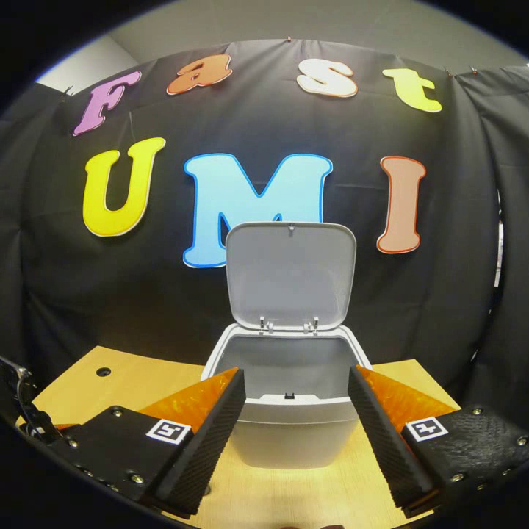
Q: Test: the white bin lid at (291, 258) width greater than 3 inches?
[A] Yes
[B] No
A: [A] Yes
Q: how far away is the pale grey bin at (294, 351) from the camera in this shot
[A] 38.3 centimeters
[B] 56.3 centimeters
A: [A] 38.3 centimeters
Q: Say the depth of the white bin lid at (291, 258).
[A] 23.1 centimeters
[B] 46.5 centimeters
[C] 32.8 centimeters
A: [C] 32.8 centimeters
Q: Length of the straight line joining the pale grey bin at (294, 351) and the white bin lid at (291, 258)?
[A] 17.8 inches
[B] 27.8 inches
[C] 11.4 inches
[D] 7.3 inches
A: [D] 7.3 inches
